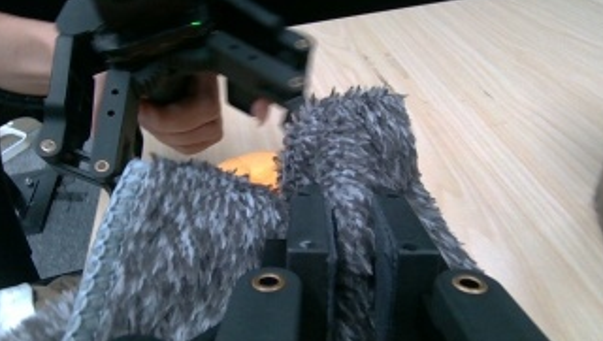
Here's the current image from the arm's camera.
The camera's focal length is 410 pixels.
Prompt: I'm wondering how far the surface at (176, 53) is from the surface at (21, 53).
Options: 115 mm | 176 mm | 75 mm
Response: 176 mm

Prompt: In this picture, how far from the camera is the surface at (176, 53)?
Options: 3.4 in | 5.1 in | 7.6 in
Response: 7.6 in

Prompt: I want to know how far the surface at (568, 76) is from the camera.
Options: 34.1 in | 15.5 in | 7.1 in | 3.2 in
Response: 15.5 in

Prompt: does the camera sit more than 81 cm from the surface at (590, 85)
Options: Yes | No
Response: No

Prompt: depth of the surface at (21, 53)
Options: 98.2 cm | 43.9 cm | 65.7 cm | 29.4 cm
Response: 29.4 cm

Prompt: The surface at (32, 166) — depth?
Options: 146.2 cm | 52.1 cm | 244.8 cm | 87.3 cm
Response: 146.2 cm

